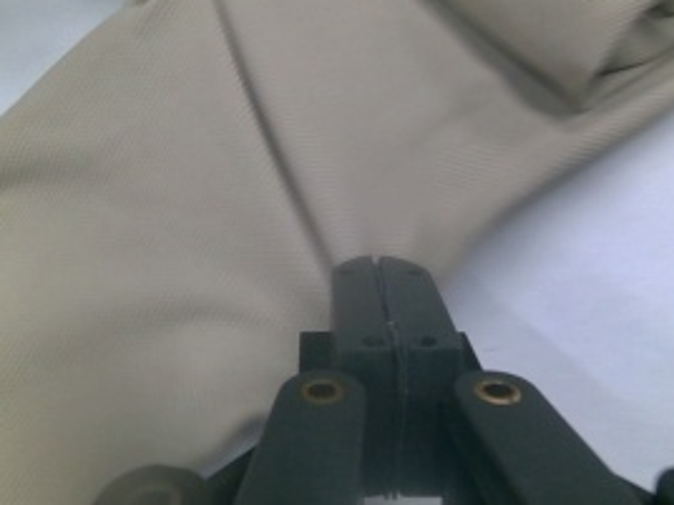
Measured from the camera, the spot at pixel (343, 61) sits behind the cloth @ (106, 219) by 0.8 inches.
In camera coordinates, the spot at pixel (398, 6) has a depth of 6.0 inches.
The real-world distance between the spot at pixel (609, 413) and the cloth @ (106, 219) is approximately 4.6 inches.
The z-distance from the camera to the spot at pixel (640, 56) is 5.5 inches.
From where the picture was taken, the spot at pixel (13, 232) is about 4.7 inches away.
In this image, the depth of the spot at pixel (597, 189) is roughly 5.4 inches.
